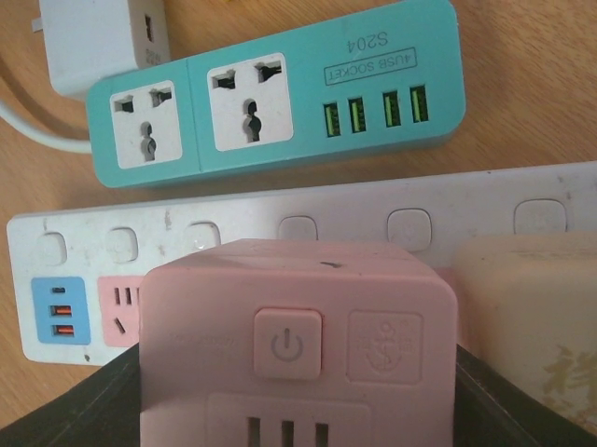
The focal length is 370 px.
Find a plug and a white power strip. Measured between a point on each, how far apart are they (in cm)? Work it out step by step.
Plug: at (281, 344), depth ≈ 6.6 cm
White power strip: at (427, 214), depth ≈ 13.0 cm
Offset in the image plane ≈ 5.5 cm
Depth offset = 13.0 − 6.6 = 6.4 cm
Straight-line distance = √(offset in the image plane² + depth offset²) = √(5.5² + 6.4²) = 8.4 cm
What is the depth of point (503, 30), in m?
0.144
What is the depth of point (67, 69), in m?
0.170
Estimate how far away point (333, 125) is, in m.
0.137
